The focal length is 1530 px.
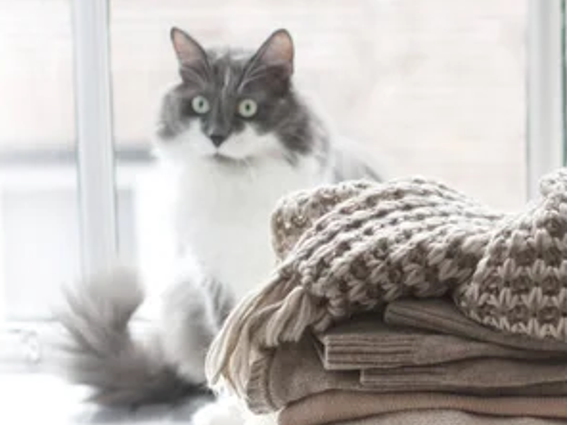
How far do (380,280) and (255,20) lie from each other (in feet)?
2.91

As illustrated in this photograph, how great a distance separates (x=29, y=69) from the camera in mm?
1763

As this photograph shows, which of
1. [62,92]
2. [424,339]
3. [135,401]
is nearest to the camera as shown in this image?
[424,339]

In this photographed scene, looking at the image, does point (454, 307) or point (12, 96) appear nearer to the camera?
point (454, 307)

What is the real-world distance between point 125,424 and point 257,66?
37cm

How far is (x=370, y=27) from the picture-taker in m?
1.71

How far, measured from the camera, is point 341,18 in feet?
5.64

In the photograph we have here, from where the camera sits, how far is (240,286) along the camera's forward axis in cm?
149

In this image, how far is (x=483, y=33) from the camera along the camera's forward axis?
5.50ft

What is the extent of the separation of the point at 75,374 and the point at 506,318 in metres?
0.73

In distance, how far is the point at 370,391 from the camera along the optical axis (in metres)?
0.89

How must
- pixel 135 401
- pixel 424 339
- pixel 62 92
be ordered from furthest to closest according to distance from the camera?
pixel 62 92
pixel 135 401
pixel 424 339

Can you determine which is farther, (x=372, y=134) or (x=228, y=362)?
(x=372, y=134)

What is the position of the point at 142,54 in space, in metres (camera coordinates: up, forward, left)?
(0.18, 1.74, 0.16)

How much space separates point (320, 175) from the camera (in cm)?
152

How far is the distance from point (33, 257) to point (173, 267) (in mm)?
299

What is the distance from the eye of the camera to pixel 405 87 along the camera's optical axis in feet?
5.64

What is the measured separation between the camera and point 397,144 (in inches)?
68.3

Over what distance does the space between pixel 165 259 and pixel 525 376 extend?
3.09 feet

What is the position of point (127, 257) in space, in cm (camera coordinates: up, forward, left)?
(-5, 177, 18)

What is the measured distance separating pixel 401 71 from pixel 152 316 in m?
0.39

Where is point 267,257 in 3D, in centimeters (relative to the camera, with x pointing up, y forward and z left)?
(-4, 150, 2)
